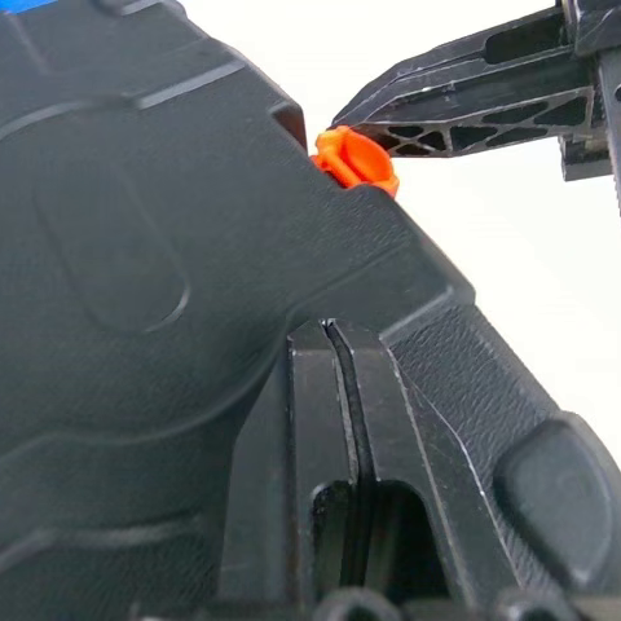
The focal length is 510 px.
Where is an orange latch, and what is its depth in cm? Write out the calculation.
Location: (353, 161)
Edge pixels: (315, 139), (399, 186)
Size in the image = √((399 - 315)² + (186 - 139)²) = 96 px
Physical size ≈ 2.7 cm
Distance = focal length × physical size / size in the image = 510 × 2.7 / 96 = 14.3 cm
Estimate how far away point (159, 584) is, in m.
0.091
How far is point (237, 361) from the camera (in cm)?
10.9
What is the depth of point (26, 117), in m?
0.148
